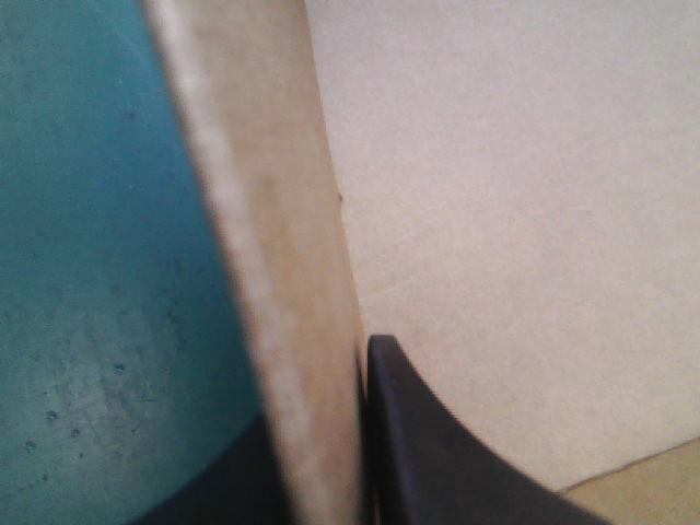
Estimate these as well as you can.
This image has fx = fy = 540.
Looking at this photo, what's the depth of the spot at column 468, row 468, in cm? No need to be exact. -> roughly 7 cm
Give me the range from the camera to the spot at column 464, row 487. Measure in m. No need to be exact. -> roughly 0.06 m
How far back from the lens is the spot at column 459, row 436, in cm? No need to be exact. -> roughly 8 cm
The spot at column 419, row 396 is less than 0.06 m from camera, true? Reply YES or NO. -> NO
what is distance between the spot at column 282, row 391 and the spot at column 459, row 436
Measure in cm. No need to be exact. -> roughly 3 cm
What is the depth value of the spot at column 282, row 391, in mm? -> roughly 89 mm
